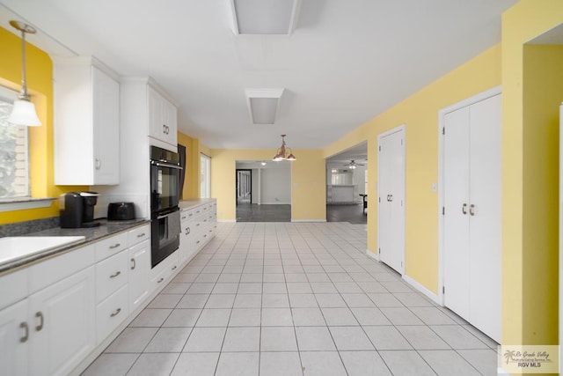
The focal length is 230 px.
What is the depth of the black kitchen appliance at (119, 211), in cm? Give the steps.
Edge pixels: (107, 211), (135, 211)
Real size ~ 30.2 cm
Size in the image = 135 - 107 = 28 px
Distance from the camera = focal length * real size / size in the image = 230 * 30.2 / 28 = 248.1 cm
